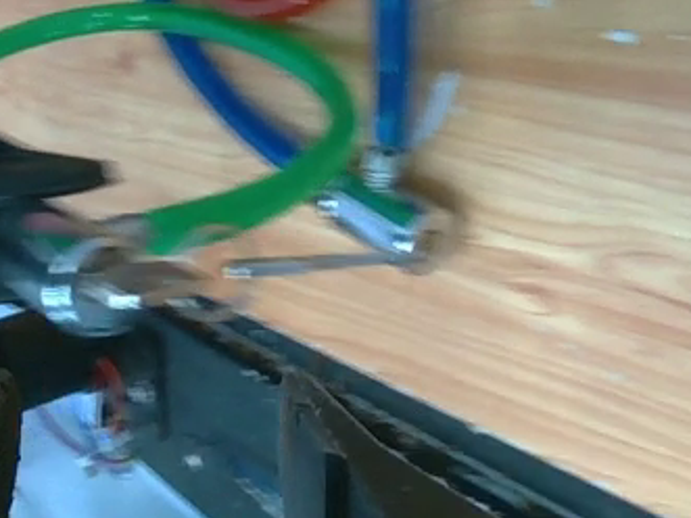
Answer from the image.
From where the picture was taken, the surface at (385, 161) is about 30.7 cm away.
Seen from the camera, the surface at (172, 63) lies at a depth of 40.7 cm.
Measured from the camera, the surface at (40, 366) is 52.9 cm away.
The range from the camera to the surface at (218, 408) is 47.6 cm.
